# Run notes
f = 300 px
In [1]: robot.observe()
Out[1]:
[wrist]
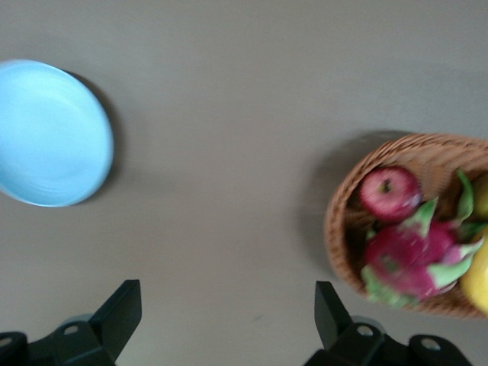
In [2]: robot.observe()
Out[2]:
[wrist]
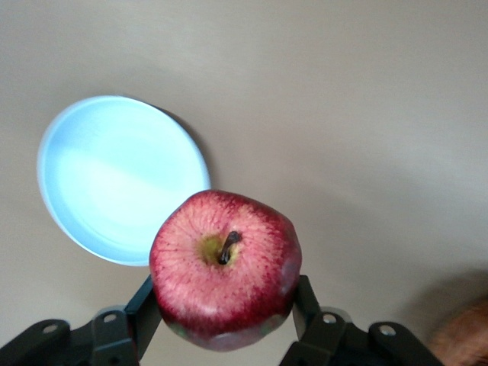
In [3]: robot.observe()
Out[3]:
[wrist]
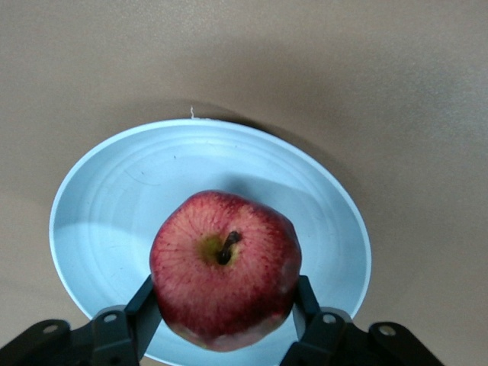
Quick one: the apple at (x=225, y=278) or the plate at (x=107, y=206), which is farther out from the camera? The plate
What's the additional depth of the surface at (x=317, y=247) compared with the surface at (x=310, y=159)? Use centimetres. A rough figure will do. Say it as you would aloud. Four centimetres
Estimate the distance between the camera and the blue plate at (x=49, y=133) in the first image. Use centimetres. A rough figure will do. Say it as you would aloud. Forty-two centimetres
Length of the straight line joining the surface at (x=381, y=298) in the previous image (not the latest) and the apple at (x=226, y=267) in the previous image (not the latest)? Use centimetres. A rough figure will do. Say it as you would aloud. Thirty-three centimetres
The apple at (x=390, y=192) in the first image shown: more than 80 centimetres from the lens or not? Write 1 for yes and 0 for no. 0
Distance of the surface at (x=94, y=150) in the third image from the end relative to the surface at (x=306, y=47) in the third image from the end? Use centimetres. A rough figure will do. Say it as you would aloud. Thirty-three centimetres
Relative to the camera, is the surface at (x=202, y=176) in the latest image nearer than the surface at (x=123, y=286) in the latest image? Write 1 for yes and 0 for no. 1
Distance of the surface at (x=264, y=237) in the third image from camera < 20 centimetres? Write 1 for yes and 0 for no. 1
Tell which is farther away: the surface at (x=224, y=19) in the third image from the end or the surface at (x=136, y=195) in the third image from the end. The surface at (x=136, y=195) in the third image from the end
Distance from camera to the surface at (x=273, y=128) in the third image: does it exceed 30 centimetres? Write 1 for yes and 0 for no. 0
